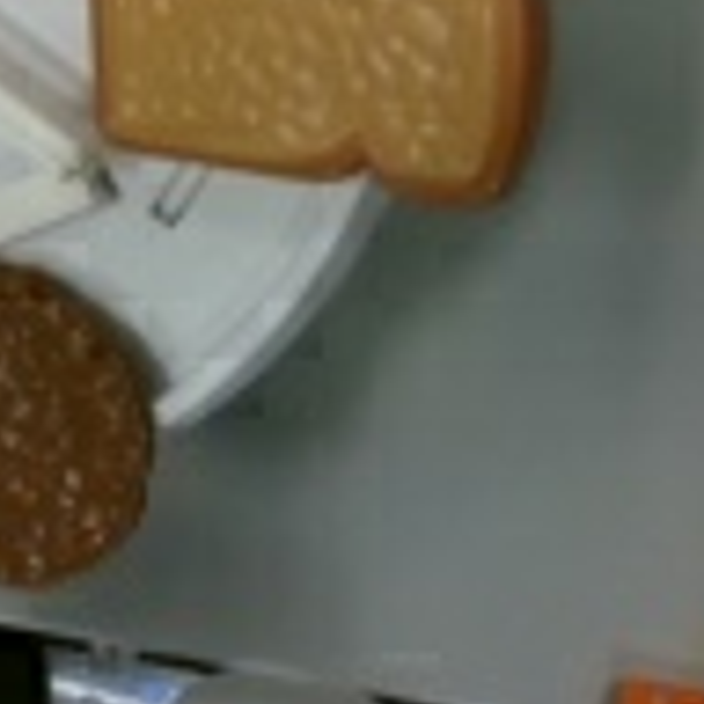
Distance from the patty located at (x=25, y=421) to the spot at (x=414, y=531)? 14.0 cm
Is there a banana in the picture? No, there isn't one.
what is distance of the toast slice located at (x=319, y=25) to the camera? 18.3 cm
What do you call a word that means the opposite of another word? It is called an antonym.
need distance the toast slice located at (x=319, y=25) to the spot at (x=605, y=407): 16.7 cm
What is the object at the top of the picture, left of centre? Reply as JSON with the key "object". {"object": "slice of bread"}
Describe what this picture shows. A slice of bread and a round brown patty-like item rest by a white, curved-edged object over a plain grey surface, with a bit of orange in the bottom right corner.
